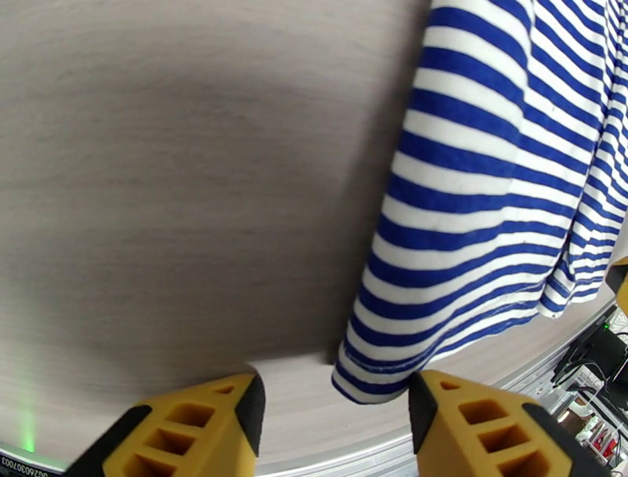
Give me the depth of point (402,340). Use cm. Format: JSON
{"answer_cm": 7.8}
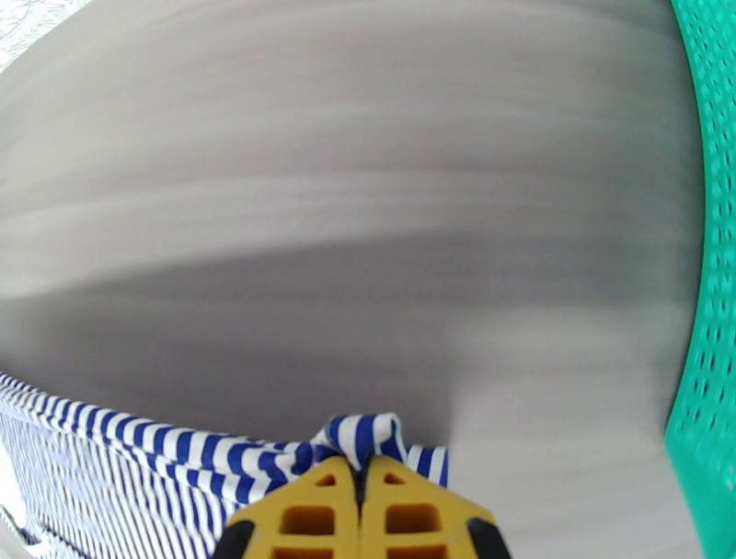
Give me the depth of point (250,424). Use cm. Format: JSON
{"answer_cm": 16.0}
